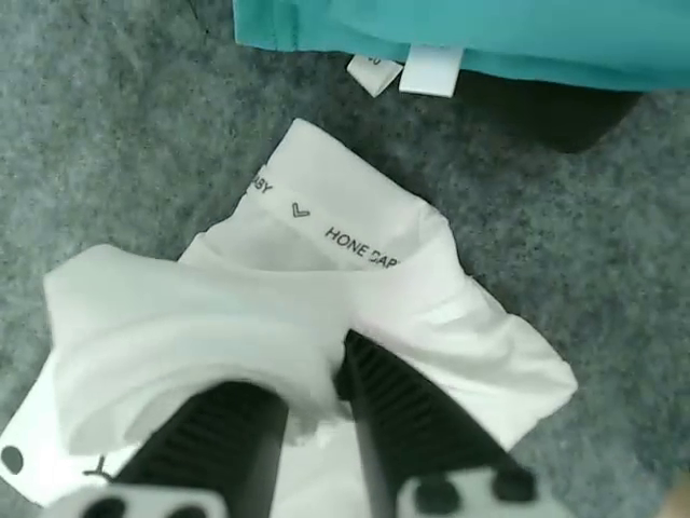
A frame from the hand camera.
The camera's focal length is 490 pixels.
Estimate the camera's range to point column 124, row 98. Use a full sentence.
From the lens, point column 124, row 98 is about 169 mm away.
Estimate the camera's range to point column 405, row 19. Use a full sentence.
From the lens, point column 405, row 19 is about 115 mm away.
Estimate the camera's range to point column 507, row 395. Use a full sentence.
From the lens, point column 507, row 395 is about 132 mm away.
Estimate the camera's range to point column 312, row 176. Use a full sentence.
From the lens, point column 312, row 176 is about 145 mm away.
